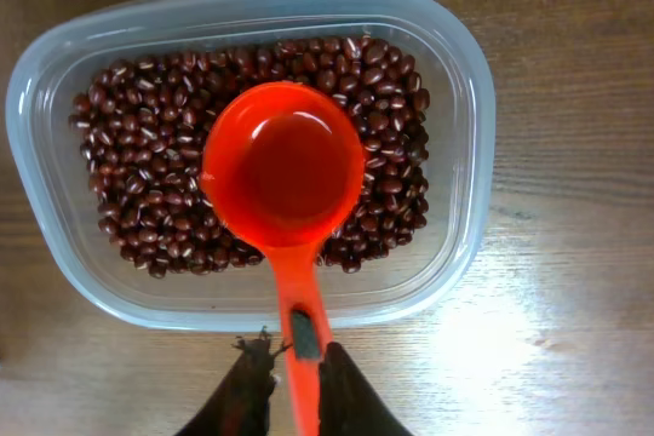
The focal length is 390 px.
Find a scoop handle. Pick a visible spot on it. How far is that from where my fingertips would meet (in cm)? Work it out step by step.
Where the fingertips would meet: pixel (298, 361), depth ≈ 9.5 cm
Scoop handle: pixel (296, 285), depth ≈ 14.3 cm
Forward = object depth - fingertip depth = 14.3 - 9.5 = 4.8 cm
Right of the fingertips ≈ -0.1 cm
Down from the fingertips ≈ -1.0 cm
Total distance = sqrt(forward^2 + right^2 + down^2) = sqrt(4.8^2 + (-0.1)^2 + (-1.0)^2) = 4.9 cm
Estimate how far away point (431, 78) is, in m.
0.14
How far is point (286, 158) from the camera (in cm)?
15.1
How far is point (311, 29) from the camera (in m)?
0.12
